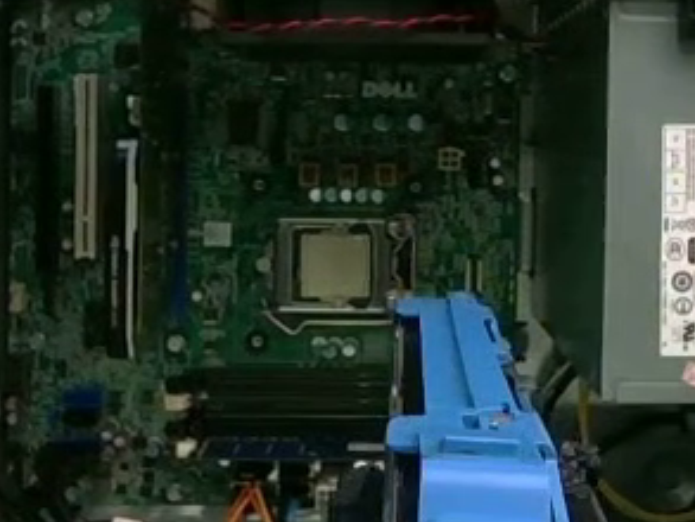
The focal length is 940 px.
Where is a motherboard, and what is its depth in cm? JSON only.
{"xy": [231, 198], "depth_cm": 44.9}
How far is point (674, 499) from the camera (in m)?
0.46
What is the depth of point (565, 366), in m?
0.45
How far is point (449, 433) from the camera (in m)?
0.14
